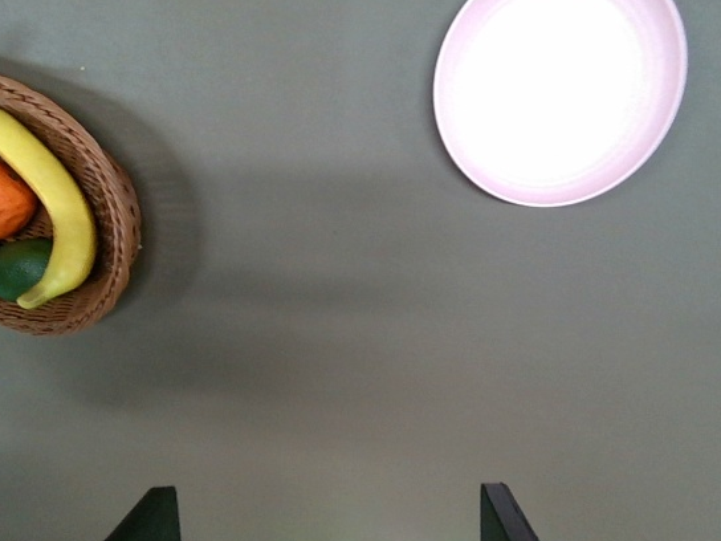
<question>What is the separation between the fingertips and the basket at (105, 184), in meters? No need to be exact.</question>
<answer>0.40</answer>
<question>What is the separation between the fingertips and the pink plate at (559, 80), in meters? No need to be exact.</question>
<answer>0.40</answer>
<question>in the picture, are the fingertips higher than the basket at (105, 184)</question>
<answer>no</answer>
